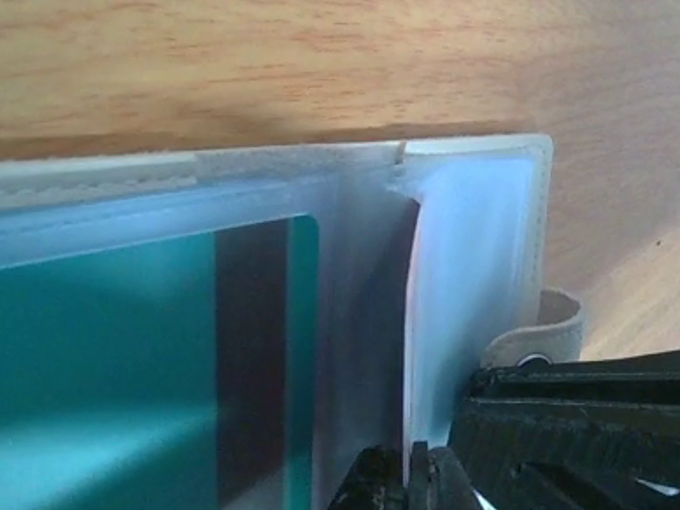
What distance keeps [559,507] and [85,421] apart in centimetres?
10.1

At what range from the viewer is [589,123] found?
0.187 meters

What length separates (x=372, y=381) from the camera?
0.125m

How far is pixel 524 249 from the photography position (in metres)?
0.161

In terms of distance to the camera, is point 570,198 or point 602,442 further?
point 570,198

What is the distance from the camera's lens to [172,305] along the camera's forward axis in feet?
0.288

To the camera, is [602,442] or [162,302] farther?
[602,442]

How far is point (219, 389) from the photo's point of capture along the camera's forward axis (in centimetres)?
9.7

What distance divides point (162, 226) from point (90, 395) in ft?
0.069

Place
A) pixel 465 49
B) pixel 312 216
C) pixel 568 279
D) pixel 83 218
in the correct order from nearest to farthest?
pixel 83 218, pixel 312 216, pixel 465 49, pixel 568 279

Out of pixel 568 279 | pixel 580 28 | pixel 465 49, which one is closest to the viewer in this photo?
pixel 465 49

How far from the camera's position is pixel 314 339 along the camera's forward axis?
111 millimetres

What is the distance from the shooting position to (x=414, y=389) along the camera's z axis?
13.3 cm

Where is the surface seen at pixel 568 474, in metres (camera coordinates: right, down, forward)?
(0.051, 0.049, 0.148)

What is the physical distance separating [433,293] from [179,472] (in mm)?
61

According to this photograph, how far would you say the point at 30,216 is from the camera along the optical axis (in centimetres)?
7.5

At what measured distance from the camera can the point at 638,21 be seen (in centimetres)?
20.0

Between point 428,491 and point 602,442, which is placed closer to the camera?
point 428,491

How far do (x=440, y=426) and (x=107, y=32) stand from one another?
10.1 centimetres

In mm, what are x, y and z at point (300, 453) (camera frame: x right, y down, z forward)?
(-6, 32, 113)

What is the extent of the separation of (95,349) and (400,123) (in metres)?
0.068

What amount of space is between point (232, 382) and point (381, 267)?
3.6 cm

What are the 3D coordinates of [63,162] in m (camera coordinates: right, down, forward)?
(-0.031, -0.010, 0.080)
